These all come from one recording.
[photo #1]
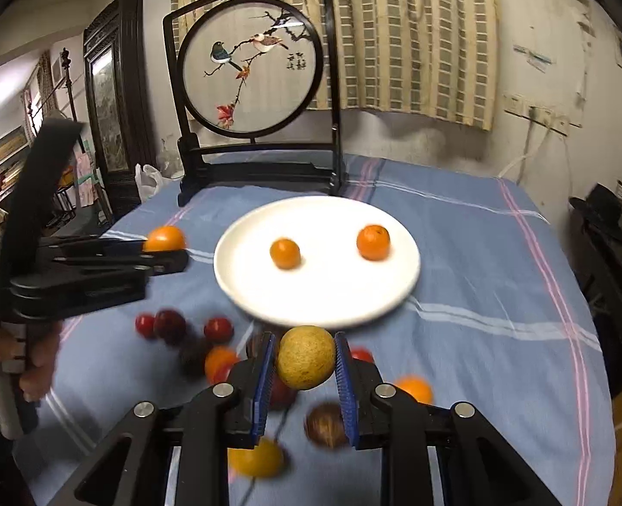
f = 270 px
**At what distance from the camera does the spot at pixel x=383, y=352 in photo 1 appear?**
Around 24.0 centimetres

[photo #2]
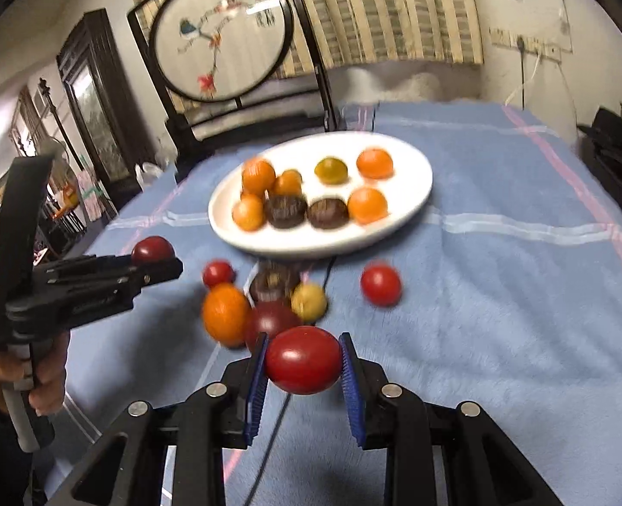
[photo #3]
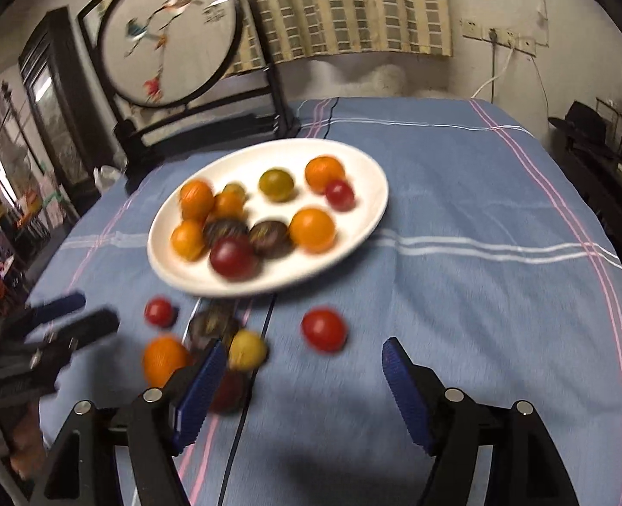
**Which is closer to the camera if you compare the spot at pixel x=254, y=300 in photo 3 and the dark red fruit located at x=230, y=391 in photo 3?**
The dark red fruit located at x=230, y=391 in photo 3

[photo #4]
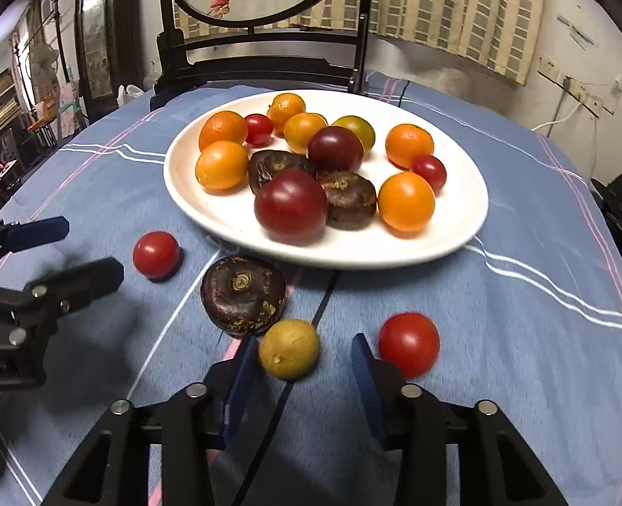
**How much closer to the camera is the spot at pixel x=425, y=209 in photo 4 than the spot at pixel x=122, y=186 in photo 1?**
130.7 centimetres

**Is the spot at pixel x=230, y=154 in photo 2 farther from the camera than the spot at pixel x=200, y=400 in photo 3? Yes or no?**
Yes

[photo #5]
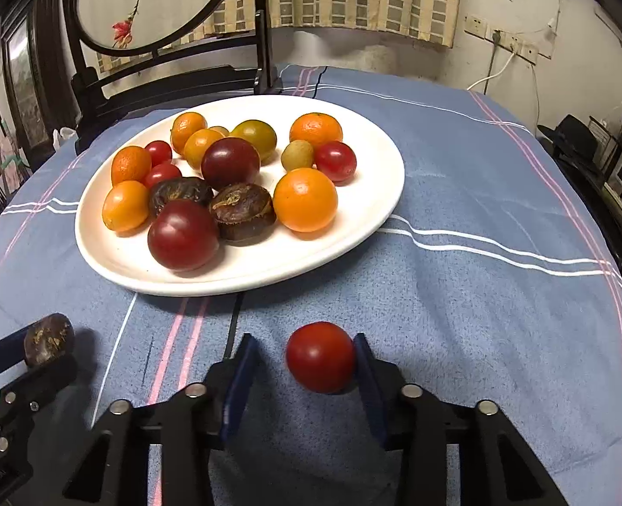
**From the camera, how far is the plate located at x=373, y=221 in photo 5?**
Around 13.2 centimetres

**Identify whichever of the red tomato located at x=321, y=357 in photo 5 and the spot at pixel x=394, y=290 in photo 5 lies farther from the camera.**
The spot at pixel x=394, y=290 in photo 5

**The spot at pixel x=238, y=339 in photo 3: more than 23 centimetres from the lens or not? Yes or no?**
No

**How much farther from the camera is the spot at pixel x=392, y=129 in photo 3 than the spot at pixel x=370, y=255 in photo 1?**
6.1 centimetres

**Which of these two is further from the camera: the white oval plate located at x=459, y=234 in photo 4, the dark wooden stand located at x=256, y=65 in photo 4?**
The dark wooden stand

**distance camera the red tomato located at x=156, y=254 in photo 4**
Around 13.2 centimetres

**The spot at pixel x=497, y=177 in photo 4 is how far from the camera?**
Around 24.2 centimetres

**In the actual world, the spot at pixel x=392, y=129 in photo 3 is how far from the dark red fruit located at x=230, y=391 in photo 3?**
Around 43.6 centimetres

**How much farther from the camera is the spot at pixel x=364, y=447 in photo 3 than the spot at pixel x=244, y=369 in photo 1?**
3.7 centimetres

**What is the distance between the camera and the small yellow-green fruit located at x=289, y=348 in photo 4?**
Around 10.3 centimetres

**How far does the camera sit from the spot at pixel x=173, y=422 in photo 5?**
Around 5.6 centimetres

